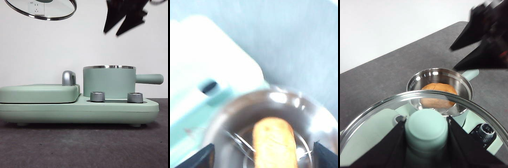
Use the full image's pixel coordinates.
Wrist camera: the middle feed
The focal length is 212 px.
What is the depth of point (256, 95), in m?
0.233
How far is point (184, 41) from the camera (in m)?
0.333
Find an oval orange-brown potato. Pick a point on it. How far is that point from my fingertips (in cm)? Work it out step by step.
Where the fingertips would meet: pixel (265, 149), depth ~ 12.3 cm
Oval orange-brown potato: pixel (274, 160), depth ~ 22.3 cm
Forward = object depth - fingertip depth = 22.3 - 12.3 = 10.0 cm
Right of the fingertips ~ 1.0 cm
Down from the fingertips ~ 3.5 cm
Distance = sqrt(forward**2 + right**2 + down**2) = sqrt(10.0**2 + 1.0**2 + 3.5**2) = 10.6 cm
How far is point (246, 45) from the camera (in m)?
0.447
